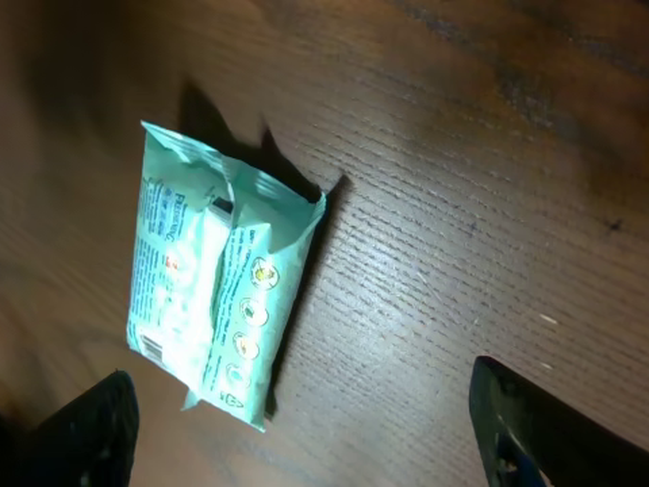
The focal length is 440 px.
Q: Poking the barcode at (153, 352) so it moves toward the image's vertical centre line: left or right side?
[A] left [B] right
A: A
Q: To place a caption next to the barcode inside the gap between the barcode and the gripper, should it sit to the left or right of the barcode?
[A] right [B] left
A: A
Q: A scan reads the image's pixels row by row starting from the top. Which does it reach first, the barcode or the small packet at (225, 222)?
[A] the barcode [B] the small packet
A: B
